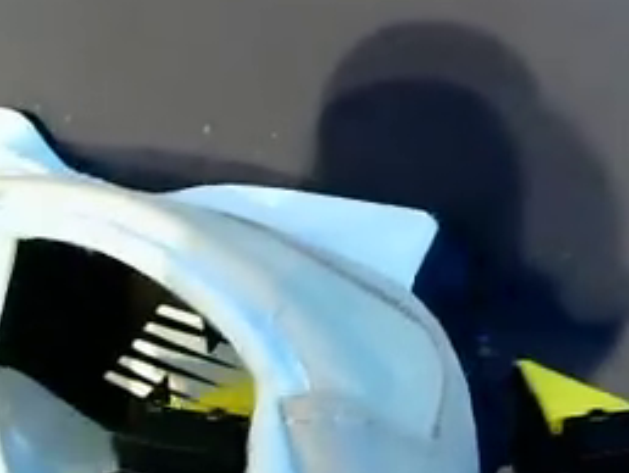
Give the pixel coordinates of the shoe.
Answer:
[330, 305]

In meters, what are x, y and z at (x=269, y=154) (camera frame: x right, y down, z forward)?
(-0.014, -0.025, 0.158)

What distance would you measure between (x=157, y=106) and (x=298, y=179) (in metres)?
0.06

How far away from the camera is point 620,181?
0.463 feet

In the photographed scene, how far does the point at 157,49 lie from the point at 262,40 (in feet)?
0.12

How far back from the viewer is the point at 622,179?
5.55 inches

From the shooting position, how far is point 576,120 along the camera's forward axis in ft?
0.47

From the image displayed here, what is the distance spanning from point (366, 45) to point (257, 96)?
0.124ft

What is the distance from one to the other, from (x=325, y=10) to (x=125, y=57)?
7.2cm

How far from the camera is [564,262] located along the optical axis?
14.7 centimetres

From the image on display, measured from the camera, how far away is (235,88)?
0.520ft

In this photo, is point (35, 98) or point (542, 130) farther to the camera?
point (35, 98)

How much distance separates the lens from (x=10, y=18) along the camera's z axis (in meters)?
0.17

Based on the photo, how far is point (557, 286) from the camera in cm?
14.8

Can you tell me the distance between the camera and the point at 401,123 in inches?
5.94

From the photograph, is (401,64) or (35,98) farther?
(35,98)

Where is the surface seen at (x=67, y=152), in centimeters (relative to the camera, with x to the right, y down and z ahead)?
(-9.1, -2.7, 17.1)
